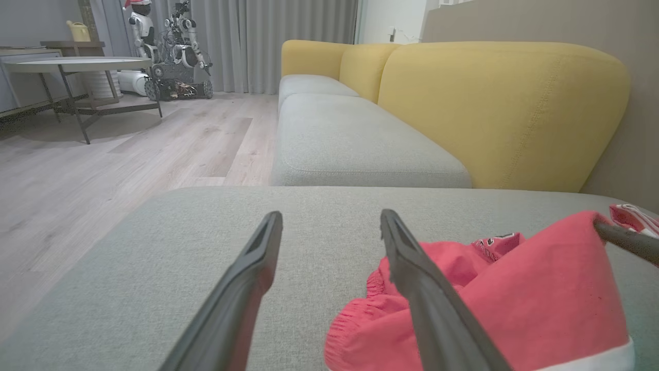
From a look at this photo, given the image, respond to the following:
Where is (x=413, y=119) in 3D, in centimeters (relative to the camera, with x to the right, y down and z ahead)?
(38.0, -35.1, 113.8)

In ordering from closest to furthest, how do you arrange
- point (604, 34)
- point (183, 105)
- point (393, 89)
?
point (604, 34), point (393, 89), point (183, 105)

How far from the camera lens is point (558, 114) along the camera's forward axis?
1.916 ft

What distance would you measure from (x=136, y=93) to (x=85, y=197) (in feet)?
8.002

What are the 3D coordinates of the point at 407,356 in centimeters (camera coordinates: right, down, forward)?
(5.2, 10.8, 16.6)

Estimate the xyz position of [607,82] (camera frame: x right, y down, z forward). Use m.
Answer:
(0.662, -0.273, 0.559)

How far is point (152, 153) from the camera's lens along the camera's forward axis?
1.466 meters

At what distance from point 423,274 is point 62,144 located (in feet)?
7.282

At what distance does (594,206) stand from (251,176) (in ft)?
4.124

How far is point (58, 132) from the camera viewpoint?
1642 millimetres

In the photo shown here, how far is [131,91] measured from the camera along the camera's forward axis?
9.162 ft

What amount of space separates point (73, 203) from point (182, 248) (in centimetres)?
109.1

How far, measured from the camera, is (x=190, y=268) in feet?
0.920

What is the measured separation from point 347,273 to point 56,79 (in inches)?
112.45

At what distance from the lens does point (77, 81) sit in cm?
236.5

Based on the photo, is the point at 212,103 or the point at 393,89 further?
the point at 212,103

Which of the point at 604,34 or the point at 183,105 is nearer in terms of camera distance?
the point at 604,34

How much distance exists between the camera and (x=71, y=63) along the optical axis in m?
1.341

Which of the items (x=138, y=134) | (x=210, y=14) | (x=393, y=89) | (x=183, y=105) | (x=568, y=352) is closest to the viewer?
(x=568, y=352)

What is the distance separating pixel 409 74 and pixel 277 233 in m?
1.318

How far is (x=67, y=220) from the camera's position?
0.887m

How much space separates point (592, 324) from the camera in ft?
0.529

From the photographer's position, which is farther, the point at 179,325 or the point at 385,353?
the point at 179,325
